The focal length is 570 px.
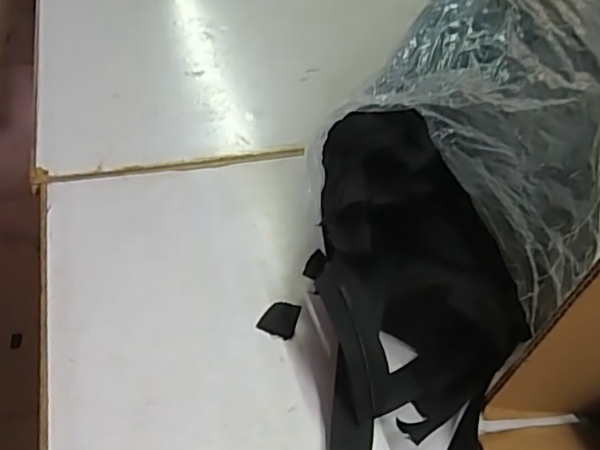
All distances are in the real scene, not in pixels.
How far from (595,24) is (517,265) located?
0.258 m

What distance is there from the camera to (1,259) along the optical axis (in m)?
1.363

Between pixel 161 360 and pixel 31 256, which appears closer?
pixel 161 360

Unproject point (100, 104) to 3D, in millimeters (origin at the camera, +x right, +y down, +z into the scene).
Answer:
(-189, -113, 542)

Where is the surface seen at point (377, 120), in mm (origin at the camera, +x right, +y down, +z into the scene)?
(55, -75, 409)

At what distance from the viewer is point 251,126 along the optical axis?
538 mm

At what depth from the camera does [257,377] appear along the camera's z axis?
372 millimetres

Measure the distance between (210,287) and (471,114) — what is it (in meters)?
0.216

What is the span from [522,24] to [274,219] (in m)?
0.229

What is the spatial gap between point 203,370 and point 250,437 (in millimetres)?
54

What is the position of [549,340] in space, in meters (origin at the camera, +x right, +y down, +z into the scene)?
(0.128, 0.059, 0.293)

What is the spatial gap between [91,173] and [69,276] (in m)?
0.107

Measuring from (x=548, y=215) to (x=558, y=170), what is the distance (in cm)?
3.0

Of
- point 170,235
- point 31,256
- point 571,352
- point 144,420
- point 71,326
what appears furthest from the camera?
point 31,256

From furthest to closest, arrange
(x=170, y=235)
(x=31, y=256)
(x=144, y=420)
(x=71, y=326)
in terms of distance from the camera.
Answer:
(x=31, y=256), (x=170, y=235), (x=71, y=326), (x=144, y=420)

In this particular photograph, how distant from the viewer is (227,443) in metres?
0.343

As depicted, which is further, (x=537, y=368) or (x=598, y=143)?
(x=598, y=143)

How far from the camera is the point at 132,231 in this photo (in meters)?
0.441

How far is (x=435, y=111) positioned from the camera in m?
0.294

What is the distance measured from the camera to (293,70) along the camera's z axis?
0.601 metres

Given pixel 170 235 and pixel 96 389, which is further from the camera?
pixel 170 235

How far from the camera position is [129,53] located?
60.5cm

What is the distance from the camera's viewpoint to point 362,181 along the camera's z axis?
41.2 centimetres
